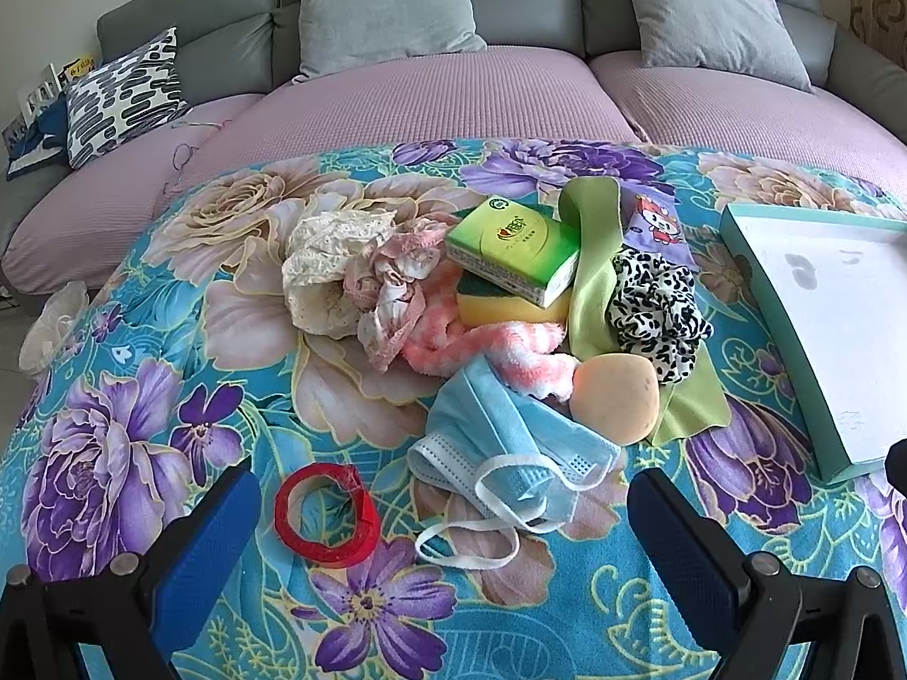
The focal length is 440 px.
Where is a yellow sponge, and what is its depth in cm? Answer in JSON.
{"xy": [500, 305], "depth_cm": 23.5}
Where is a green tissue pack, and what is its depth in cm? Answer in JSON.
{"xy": [510, 246], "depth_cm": 21.2}
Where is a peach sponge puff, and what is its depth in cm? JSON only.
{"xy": [617, 397], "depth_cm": 20.6}
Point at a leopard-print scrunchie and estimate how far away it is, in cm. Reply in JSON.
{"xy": [652, 302], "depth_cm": 23.2}
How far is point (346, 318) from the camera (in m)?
0.278
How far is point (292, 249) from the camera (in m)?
0.305
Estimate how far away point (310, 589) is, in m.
0.186
